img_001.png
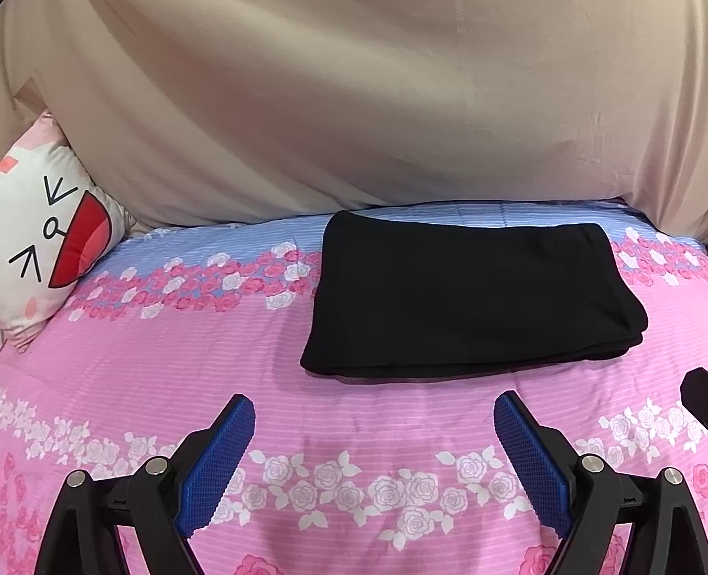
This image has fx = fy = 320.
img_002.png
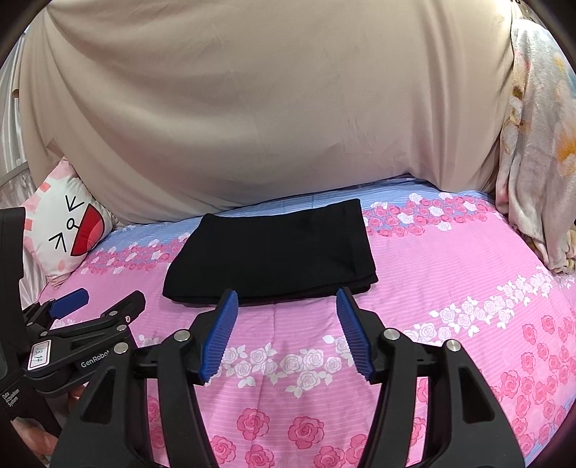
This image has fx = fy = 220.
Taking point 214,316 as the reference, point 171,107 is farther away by 267 mm.
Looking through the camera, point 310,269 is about 299 mm away.
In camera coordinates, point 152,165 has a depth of 480 mm.
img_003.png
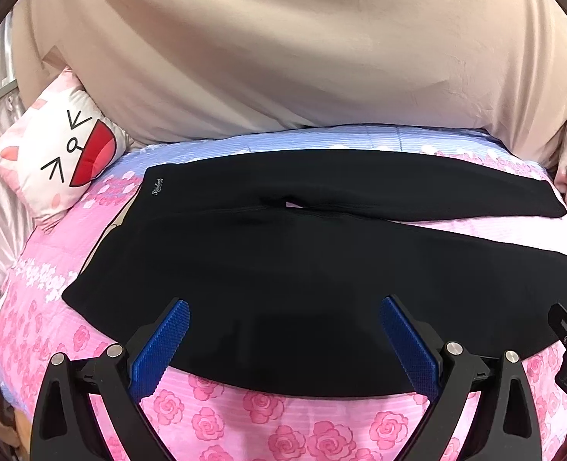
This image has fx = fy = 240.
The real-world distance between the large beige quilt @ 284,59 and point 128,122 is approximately 447 mm.
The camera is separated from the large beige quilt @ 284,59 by 310 mm.
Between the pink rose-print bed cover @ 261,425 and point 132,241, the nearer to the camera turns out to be the pink rose-print bed cover @ 261,425.
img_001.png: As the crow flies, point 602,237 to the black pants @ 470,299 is 224 mm.
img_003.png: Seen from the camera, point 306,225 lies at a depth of 245 mm.
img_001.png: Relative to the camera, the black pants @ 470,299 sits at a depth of 289 mm.
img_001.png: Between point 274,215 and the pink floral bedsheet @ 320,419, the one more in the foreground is the pink floral bedsheet @ 320,419.
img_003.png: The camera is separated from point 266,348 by 173 mm.
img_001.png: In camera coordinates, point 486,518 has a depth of 161 mm.
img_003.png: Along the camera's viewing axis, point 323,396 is 141 mm out.
